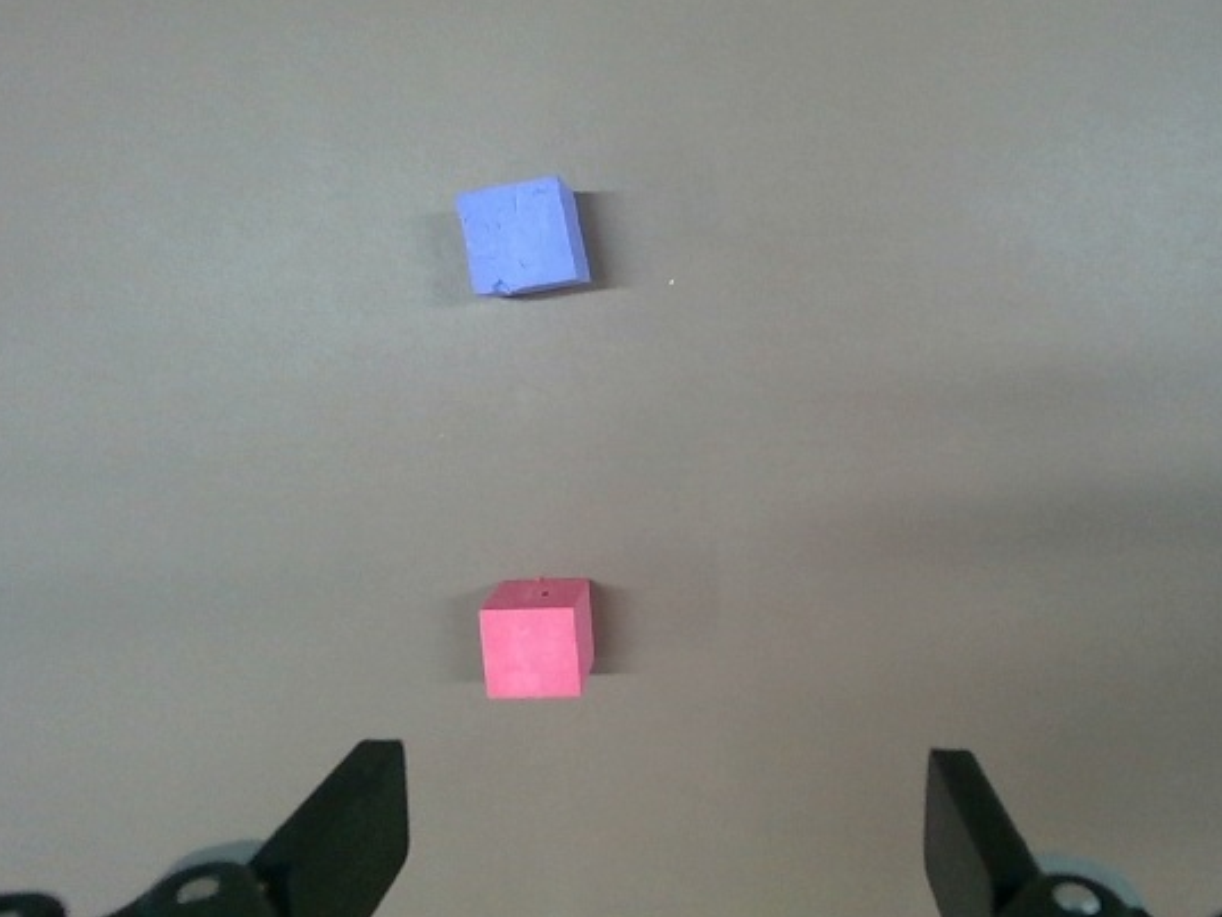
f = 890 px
Operator: Edge to edge, how wide is the purple cube at (522, 237) (centimetres)? Reply in plain English.
Robot: About 7.1 cm across.
Operator: If I drew a straight line from the pinkish-red cube at (535, 640) to the purple cube at (522, 237), how long would it be (centimetres)? Reply in plain English.
Robot: Straight line: 24.3 cm.
Operator: Depth to the purple cube at (522, 237), please. (Unit: centimetres) Reply in plain English.
Robot: The purple cube at (522, 237) sits about 50.7 cm away.
Operator: Depth of the pinkish-red cube at (535, 640) from the viewer (centimetres)? Reply in plain English.
Robot: Close to 54.8 cm.
